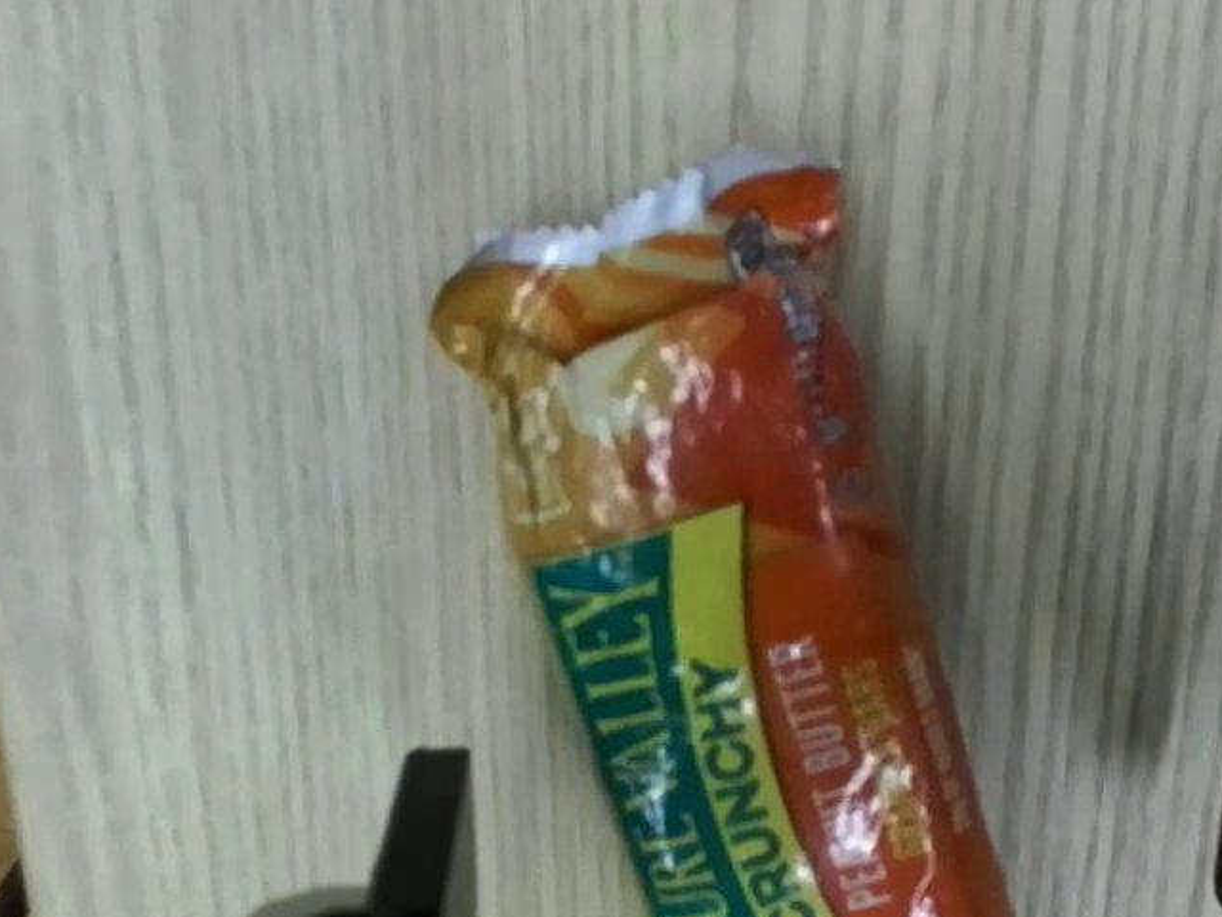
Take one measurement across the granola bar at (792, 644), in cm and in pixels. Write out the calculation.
Real span ~ 4.0 cm
Opposite edges: (574, 696), (925, 613)
Span in pixels = sqrt((925 - 574)**2 + (696 - 613)**2) = 361 px
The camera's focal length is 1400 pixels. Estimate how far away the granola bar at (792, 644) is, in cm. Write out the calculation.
Depth = focal length * real span / span in pixels = 1400 * 4.0 / 361 = 15.5 cm
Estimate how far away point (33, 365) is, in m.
0.174
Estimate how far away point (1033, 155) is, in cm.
15.6
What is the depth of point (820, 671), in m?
0.152
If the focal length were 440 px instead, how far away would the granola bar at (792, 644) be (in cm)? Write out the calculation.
Depth = focal length * real span / span in pixels = 440 * 4.0 / 361 = 4.9 cm
